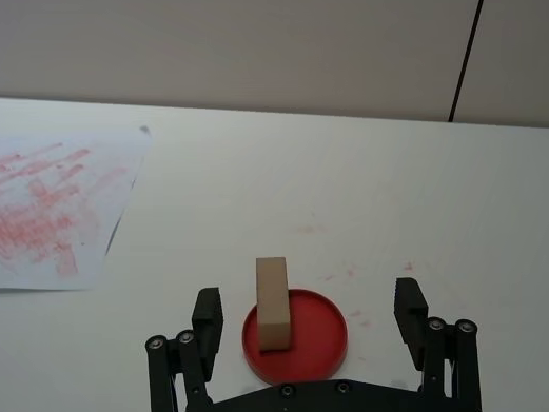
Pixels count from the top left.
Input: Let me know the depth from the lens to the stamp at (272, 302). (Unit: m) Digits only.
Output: 0.263
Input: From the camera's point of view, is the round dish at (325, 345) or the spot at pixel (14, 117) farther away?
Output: spot at pixel (14, 117)
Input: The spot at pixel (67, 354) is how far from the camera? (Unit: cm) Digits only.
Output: 27.7
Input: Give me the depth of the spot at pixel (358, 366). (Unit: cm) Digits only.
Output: 26.5
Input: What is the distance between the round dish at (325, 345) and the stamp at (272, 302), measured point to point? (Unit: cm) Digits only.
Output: 4.6
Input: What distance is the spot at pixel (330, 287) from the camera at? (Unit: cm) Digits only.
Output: 30.5
